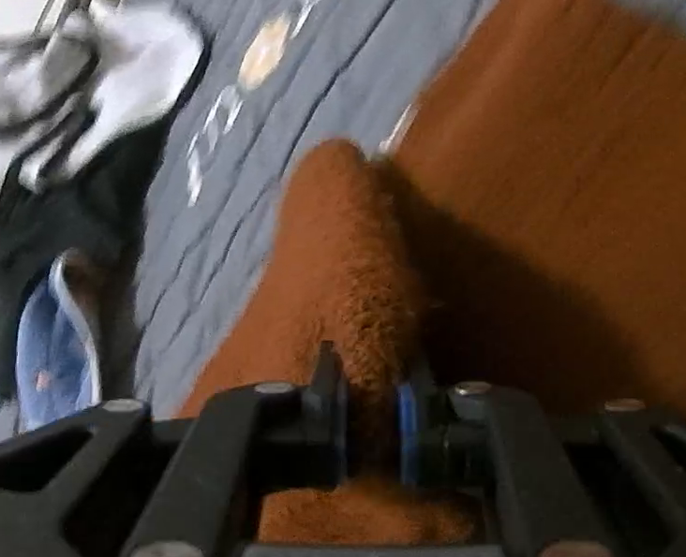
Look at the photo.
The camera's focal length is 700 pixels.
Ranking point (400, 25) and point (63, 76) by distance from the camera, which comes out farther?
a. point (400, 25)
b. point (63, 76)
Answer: b
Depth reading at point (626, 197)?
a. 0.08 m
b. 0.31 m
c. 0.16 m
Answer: c
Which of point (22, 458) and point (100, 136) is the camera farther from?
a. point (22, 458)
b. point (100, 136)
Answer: b
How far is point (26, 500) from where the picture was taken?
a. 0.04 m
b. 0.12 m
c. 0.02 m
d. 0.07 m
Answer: d
